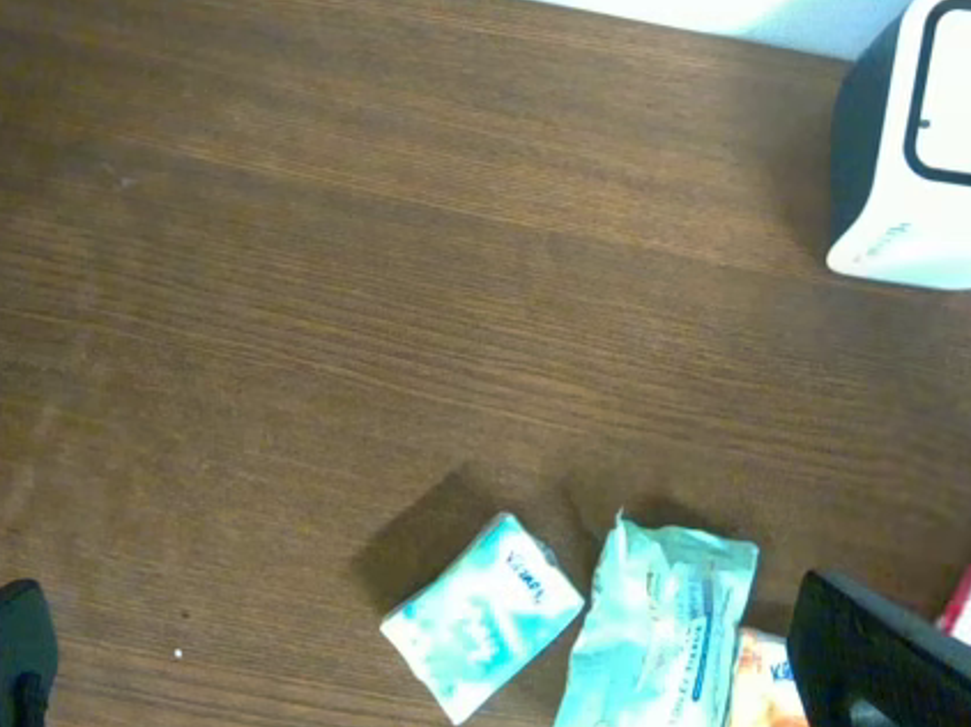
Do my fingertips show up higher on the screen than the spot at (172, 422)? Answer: no
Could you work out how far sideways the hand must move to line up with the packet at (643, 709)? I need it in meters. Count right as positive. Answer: 0.088
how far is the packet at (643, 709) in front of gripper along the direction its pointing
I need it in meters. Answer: 0.136
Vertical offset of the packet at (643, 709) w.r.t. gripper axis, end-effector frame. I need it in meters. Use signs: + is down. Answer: 0.189
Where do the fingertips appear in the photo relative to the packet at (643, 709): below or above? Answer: above
